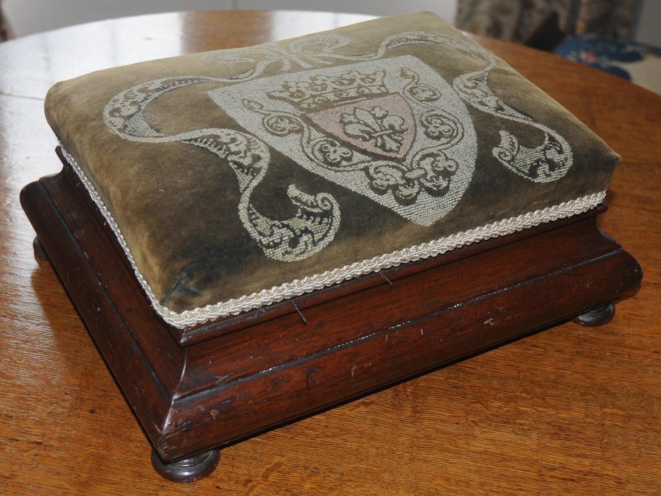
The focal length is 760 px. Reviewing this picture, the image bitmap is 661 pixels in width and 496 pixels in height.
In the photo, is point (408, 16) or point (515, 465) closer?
point (515, 465)

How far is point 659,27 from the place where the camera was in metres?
2.53

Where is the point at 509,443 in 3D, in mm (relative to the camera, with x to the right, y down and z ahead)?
(188, 206, 796)

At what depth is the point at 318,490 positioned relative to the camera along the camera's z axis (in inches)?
29.0

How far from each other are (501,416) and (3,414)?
53 cm

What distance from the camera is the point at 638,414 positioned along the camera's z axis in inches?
32.9

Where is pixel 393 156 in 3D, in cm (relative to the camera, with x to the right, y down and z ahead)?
(6, -9, 77)

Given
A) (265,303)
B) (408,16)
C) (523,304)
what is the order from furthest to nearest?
(408,16) → (523,304) → (265,303)

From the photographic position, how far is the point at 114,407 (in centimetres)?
81

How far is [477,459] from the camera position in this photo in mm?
776

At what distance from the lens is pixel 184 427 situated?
0.69 m

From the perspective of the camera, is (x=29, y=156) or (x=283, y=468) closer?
(x=283, y=468)

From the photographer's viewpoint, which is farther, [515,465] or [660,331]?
[660,331]

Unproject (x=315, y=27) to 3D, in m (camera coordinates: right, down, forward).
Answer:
(-0.03, -0.44, 1.50)

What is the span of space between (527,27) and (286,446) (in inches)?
79.8

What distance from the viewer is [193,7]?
2.70m

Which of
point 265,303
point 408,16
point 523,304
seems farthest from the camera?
point 408,16

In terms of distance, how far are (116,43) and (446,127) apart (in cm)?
81

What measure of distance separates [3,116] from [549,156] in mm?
859

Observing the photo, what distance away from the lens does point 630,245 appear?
109 cm

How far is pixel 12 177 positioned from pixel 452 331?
0.69 metres

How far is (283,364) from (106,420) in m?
0.21

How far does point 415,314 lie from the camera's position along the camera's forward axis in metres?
0.80
